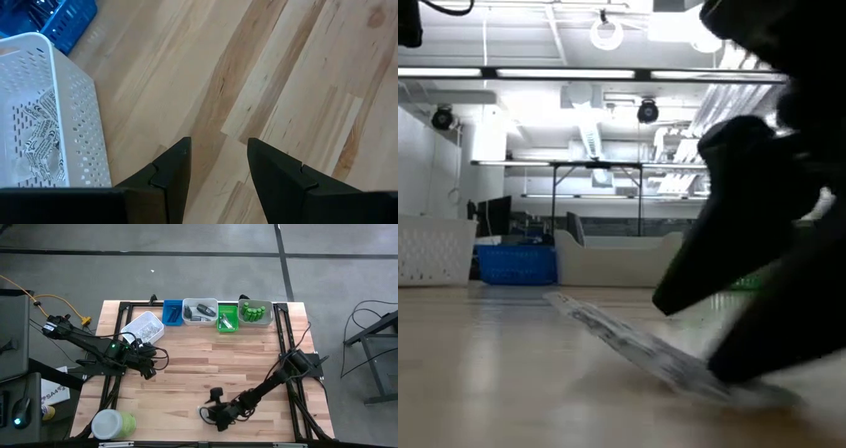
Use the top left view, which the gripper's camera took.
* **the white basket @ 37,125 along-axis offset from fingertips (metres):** 0.12
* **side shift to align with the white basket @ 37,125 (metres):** 0.20 to the left
